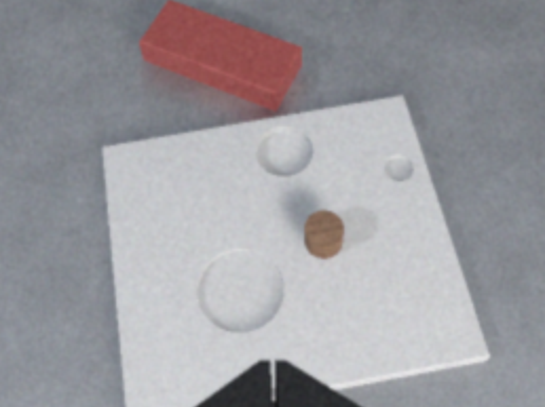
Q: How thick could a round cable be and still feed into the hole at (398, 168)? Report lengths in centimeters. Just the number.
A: 1.8
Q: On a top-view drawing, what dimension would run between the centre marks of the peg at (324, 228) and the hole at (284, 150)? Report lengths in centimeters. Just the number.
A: 6.6
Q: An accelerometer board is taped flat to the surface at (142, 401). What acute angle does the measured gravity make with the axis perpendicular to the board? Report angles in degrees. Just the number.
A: 0
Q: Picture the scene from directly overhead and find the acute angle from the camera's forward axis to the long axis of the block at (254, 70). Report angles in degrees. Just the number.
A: 62
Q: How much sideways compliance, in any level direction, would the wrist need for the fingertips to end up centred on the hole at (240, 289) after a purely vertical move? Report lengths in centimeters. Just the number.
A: 12.5
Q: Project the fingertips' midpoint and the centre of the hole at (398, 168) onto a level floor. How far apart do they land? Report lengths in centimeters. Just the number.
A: 21.4
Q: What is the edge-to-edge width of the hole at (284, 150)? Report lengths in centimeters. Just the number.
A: 3.7
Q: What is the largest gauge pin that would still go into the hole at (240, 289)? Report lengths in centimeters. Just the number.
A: 5.0
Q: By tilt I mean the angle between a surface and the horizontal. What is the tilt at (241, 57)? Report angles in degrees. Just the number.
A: 0
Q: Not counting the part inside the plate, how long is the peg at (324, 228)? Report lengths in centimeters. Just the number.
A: 1.8
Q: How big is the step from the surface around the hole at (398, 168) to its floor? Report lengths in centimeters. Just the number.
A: 0.4
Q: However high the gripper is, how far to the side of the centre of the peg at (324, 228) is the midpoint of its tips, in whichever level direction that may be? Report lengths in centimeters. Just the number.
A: 15.5
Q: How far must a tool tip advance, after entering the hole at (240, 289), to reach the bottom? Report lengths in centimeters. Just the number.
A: 0.4
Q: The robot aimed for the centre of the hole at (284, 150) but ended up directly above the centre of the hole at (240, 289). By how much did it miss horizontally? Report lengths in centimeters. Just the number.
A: 9.5
